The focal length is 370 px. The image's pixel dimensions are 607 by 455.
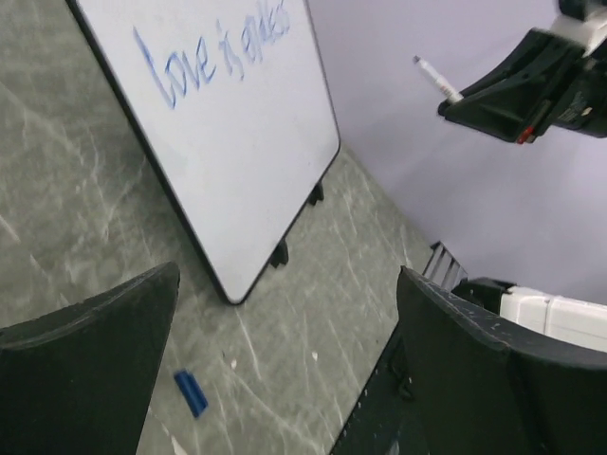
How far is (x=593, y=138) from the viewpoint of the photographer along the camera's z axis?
23.77 inches

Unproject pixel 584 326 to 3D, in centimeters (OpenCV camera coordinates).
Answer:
(30.9, 10.6, 40.1)

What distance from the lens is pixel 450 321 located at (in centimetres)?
9.5

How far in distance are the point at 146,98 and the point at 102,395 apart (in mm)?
238

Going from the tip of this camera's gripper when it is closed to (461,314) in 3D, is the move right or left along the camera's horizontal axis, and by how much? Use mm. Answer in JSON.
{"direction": "right", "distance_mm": 47}

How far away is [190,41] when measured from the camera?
0.321m

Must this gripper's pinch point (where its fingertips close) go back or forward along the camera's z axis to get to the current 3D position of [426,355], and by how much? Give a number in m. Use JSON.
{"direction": "back", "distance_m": 0.036}

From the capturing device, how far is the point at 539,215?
68.8 centimetres

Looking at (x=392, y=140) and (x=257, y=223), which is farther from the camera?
(x=392, y=140)

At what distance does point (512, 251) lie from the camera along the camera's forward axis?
0.736 m

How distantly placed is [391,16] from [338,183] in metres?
0.329

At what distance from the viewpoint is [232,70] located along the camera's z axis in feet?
1.236

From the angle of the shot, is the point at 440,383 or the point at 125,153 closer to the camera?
the point at 440,383

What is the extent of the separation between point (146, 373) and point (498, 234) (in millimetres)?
758

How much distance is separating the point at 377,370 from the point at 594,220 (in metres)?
0.495

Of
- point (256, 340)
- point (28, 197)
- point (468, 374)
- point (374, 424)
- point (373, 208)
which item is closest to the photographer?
point (468, 374)

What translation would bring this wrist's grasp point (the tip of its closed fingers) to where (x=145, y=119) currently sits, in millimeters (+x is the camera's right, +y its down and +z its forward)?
(-110, -99, 124)

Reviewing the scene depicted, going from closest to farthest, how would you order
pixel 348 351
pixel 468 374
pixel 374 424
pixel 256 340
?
pixel 468 374 → pixel 256 340 → pixel 374 424 → pixel 348 351

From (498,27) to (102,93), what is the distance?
61.8 cm

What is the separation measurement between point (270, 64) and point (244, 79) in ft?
0.230

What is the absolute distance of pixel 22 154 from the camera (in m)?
0.338

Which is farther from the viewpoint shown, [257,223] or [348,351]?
[348,351]

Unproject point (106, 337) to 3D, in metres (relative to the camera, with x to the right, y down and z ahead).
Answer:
(-0.051, 0.028, 0.096)

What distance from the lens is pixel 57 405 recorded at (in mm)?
78

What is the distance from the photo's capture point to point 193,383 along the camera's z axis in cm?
32.1

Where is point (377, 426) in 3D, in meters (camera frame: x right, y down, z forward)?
(0.089, 0.229, 0.431)

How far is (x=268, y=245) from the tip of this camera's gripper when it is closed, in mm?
279
